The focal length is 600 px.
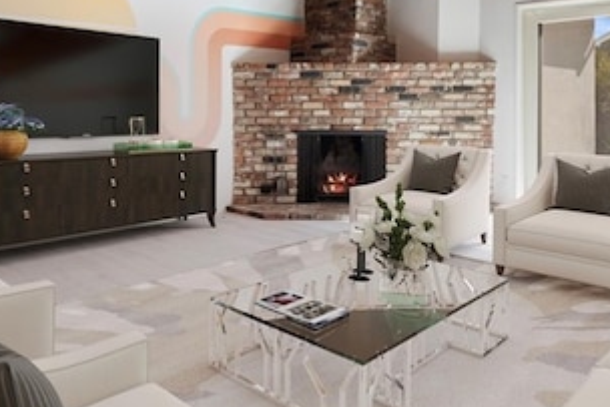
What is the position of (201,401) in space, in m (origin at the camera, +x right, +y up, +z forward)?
(-0.38, -0.73, 2.42)

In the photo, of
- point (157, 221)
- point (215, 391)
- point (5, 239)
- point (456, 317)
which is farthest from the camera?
point (157, 221)

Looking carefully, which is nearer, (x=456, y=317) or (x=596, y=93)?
(x=456, y=317)

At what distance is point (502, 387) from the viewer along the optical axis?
2454mm

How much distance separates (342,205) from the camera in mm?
6151

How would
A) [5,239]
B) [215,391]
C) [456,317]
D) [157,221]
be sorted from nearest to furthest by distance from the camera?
[215,391]
[456,317]
[5,239]
[157,221]

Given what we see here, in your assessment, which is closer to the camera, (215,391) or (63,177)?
(215,391)

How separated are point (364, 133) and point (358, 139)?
225mm

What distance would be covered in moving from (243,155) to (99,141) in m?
1.52

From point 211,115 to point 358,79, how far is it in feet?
5.01

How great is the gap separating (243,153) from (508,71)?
284 centimetres

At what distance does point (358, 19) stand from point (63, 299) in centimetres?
404

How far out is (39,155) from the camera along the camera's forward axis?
14.7 ft

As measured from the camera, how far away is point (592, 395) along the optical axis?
158cm

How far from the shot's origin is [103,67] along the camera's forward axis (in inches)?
198

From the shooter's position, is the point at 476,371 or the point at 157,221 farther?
the point at 157,221

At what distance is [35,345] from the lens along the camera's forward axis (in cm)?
217

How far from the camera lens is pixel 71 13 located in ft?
15.9

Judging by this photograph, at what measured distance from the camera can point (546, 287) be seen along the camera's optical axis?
3610mm

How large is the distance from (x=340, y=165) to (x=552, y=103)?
2.28m

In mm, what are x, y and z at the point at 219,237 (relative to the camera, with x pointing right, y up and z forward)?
(-679, -250, 5038)

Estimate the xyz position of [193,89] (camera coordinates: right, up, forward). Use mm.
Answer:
(-1063, 1124, 5792)

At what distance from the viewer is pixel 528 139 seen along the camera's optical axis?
598 cm
